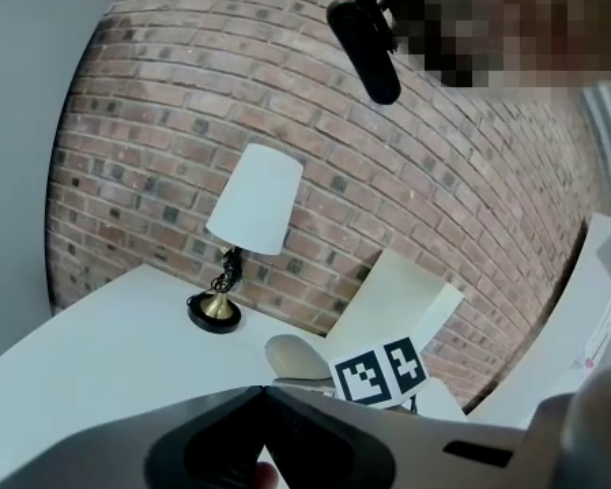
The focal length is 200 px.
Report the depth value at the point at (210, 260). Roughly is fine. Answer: Around 21 in.
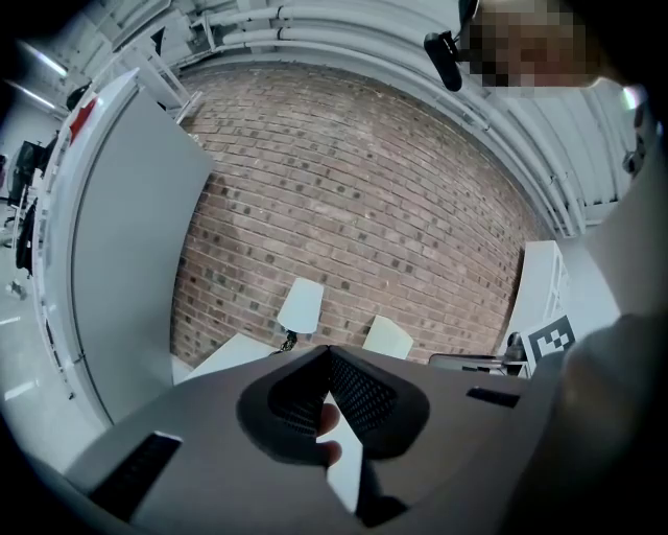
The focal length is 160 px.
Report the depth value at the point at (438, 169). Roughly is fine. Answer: Around 29 in.
